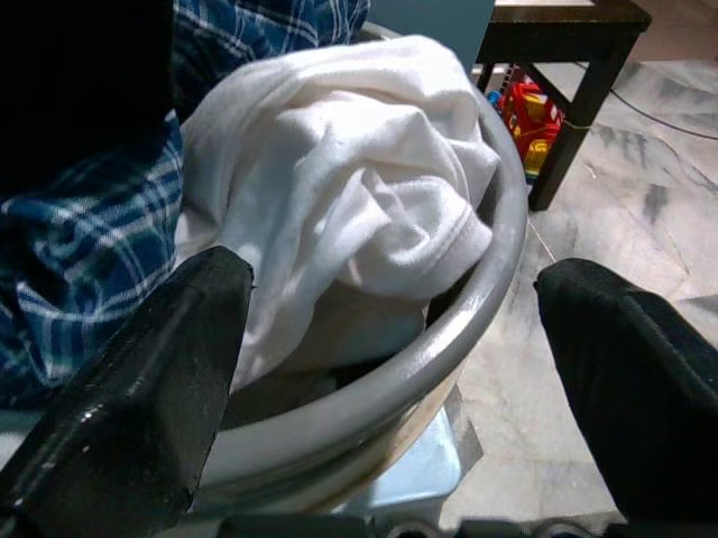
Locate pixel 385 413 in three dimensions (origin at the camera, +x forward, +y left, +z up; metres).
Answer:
(0.129, -0.007, -0.042)

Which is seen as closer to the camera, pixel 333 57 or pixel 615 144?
pixel 333 57

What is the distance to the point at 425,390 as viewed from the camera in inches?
5.46

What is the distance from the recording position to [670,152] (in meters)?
1.206

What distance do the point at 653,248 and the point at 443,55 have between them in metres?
0.998

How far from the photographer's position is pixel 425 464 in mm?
398

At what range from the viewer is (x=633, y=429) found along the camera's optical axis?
0.071 m

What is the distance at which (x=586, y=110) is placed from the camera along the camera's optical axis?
837 millimetres

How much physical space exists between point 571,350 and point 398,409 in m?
0.059

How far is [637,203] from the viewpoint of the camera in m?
1.070

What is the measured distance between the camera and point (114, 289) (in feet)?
0.381

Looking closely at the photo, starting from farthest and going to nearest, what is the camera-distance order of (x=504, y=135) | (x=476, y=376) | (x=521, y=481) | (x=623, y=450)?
1. (x=476, y=376)
2. (x=521, y=481)
3. (x=504, y=135)
4. (x=623, y=450)

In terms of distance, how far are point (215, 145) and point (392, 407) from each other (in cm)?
9.8

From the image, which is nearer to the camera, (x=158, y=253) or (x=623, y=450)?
(x=623, y=450)

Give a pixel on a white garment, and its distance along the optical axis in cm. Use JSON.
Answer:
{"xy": [359, 156], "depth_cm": 13.4}

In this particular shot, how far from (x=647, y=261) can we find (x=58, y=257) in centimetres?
109.3

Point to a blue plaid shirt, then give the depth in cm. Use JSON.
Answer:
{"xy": [90, 225], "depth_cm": 11.4}

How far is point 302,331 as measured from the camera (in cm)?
13.5

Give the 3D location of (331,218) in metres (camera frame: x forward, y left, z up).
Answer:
(0.126, 0.008, 0.013)
